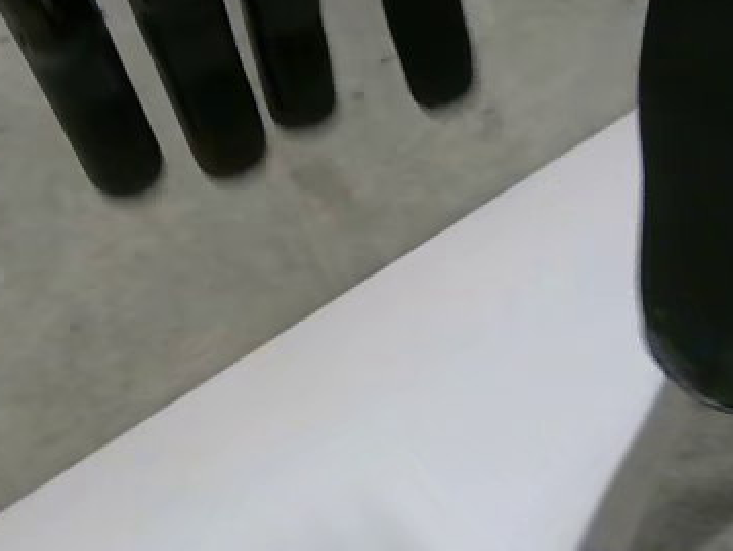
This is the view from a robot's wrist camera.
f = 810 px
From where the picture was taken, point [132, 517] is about 57 centimeters away.
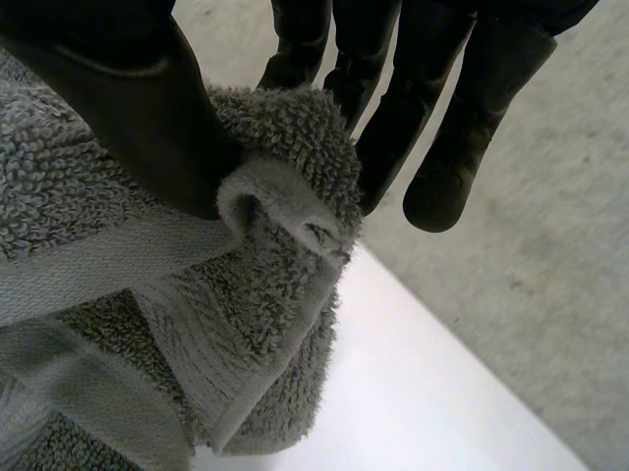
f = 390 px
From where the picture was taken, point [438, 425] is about 33 centimeters away.
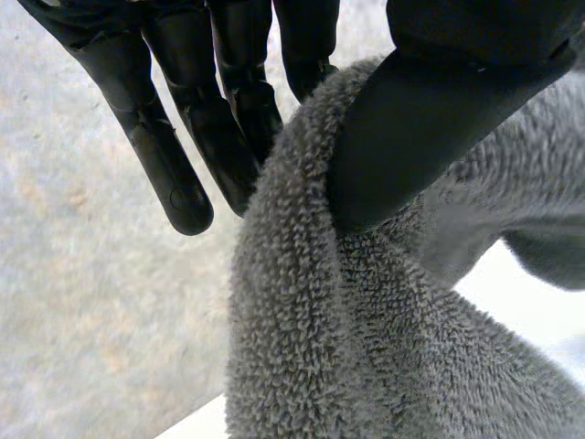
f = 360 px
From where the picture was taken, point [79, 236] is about 57 centimeters away.
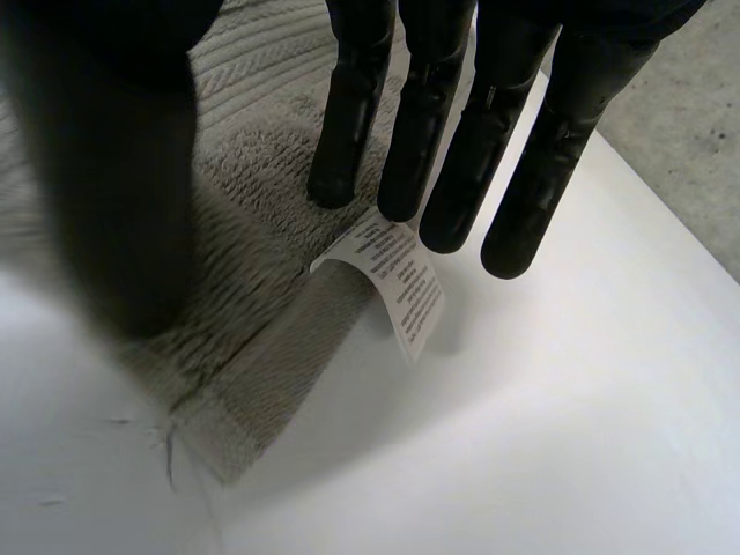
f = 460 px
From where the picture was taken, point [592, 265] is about 25 centimeters away.
